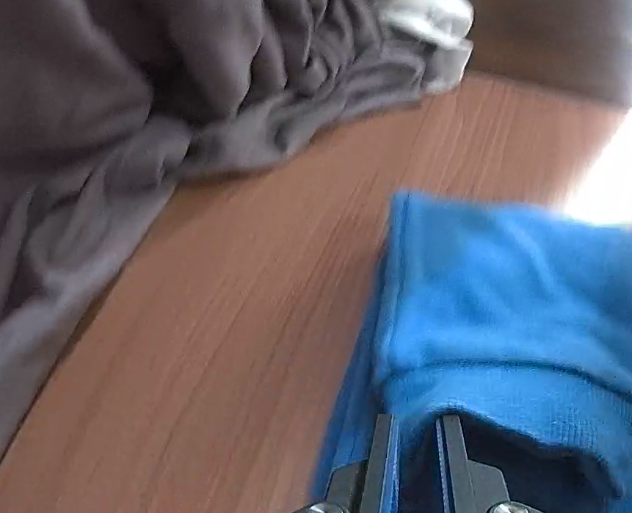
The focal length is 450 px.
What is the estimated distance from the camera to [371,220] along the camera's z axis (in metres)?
0.266

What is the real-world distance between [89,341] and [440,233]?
19.1 cm

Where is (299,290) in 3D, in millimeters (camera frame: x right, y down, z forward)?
(-8, 17, 230)

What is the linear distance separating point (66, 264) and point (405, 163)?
0.231 m

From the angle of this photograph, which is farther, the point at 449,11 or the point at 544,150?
the point at 449,11

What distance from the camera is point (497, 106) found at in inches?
15.07

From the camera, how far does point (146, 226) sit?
28.4 cm

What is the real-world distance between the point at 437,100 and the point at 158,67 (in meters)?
0.252

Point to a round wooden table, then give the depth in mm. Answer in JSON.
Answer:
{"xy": [201, 315], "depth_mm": 227}

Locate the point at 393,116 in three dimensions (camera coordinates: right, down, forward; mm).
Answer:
(62, -121, 374)

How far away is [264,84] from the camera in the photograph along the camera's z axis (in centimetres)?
31.3

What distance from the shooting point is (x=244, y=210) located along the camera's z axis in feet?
0.948

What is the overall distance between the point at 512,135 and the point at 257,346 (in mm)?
267

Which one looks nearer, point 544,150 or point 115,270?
point 115,270

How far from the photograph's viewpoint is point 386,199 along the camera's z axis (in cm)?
28.1

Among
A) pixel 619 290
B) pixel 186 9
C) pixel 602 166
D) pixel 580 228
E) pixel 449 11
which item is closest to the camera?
pixel 619 290

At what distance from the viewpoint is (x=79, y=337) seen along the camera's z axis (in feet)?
0.746

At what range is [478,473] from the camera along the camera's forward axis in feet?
0.272
